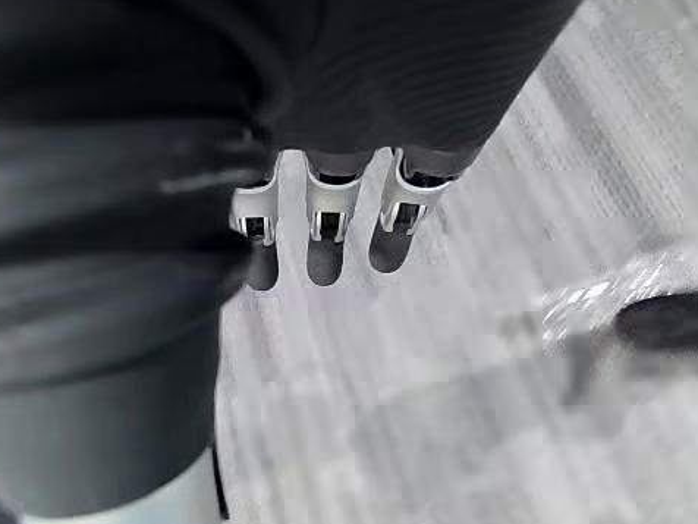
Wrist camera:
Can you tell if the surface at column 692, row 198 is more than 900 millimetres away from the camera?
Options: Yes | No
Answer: No
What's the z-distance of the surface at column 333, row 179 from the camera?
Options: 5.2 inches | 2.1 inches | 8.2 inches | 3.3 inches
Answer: 5.2 inches
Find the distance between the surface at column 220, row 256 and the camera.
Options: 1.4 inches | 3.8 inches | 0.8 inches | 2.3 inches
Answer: 2.3 inches
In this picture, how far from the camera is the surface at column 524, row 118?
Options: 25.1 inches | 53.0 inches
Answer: 25.1 inches
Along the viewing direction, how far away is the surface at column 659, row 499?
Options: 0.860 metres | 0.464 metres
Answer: 0.464 metres
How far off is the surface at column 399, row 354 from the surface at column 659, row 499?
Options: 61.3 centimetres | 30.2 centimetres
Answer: 30.2 centimetres
